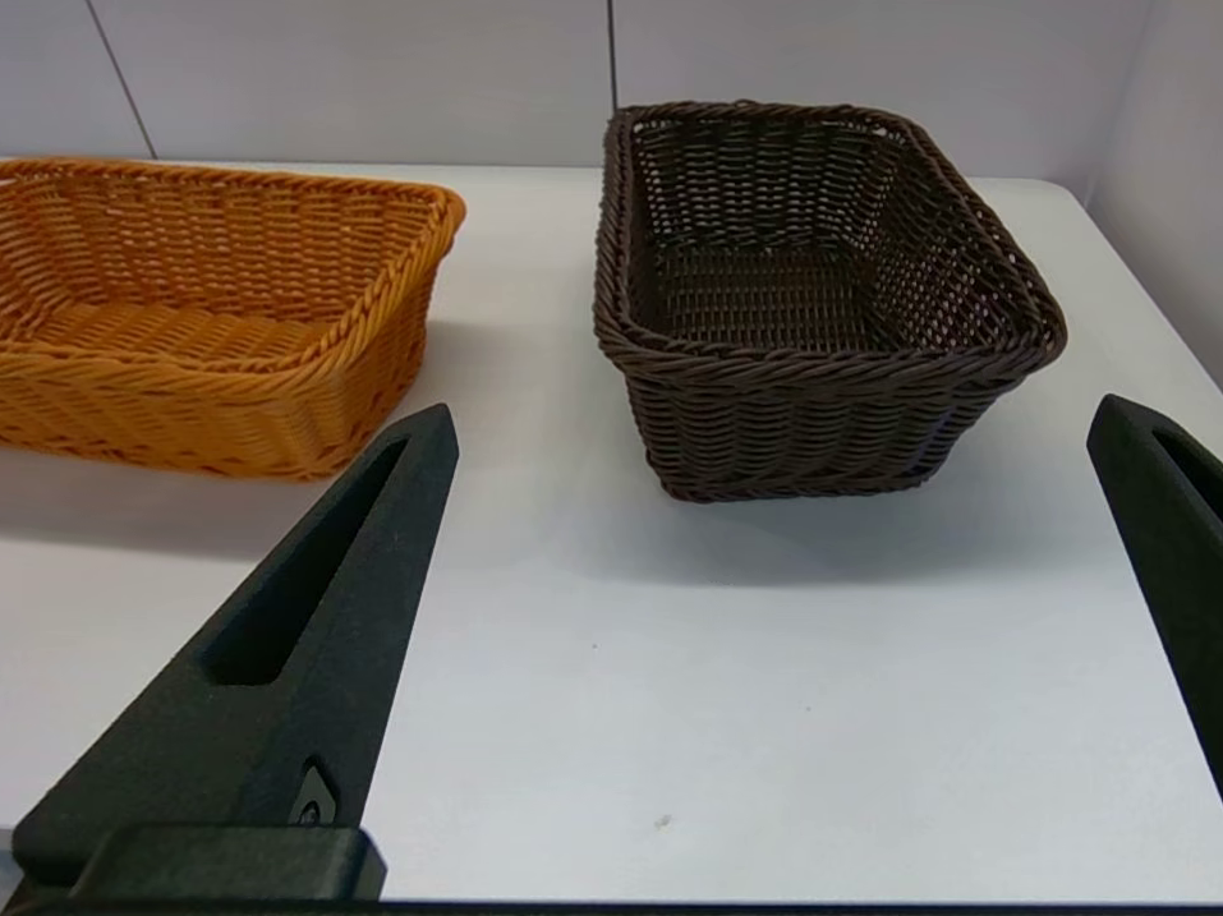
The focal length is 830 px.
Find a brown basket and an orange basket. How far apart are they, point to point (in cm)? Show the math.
Brown basket: pixel (814, 302), depth ≈ 52.9 cm
Orange basket: pixel (157, 317), depth ≈ 50.4 cm
Difference across the image ≈ 40.7 cm
Depth difference = 52.9 - 50.4 = 2.5 cm
Distance = sqrt(difference across the image^2 + depth difference^2) = sqrt(40.7^2 + 2.5^2) = 40.8 cm
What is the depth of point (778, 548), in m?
0.37
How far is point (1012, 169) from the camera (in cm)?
70.4
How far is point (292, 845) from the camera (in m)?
0.06
